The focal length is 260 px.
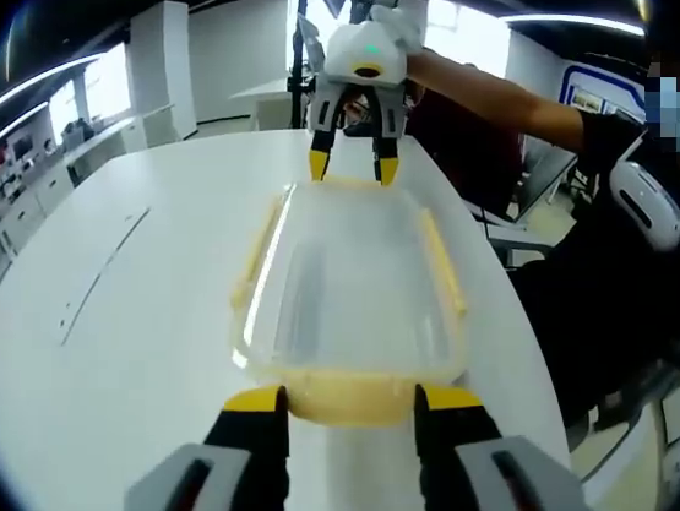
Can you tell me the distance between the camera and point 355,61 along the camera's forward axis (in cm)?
18.4

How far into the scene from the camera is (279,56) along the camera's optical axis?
3.46 meters

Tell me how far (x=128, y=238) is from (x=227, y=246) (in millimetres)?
208

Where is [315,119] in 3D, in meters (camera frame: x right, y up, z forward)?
(-0.026, 0.142, 0.242)

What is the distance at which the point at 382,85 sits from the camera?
0.22 metres

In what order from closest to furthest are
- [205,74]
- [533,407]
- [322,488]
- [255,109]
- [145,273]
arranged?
1. [322,488]
2. [533,407]
3. [145,273]
4. [255,109]
5. [205,74]

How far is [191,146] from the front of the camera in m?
0.65

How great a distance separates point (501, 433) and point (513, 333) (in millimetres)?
109

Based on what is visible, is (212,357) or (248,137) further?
(248,137)

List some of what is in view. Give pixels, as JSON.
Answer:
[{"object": "white counter", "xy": [110, 342]}]

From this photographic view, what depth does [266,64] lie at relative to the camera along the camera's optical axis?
11.559 ft

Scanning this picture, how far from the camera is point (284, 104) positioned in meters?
2.18

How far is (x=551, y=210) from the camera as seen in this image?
2149 millimetres

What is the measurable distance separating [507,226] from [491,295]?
0.59 metres

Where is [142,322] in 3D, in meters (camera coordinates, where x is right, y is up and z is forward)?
(-0.214, -0.069, 0.211)

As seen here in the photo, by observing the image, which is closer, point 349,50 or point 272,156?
point 349,50

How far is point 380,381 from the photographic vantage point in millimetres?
106

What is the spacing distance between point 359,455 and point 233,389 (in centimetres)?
11.1
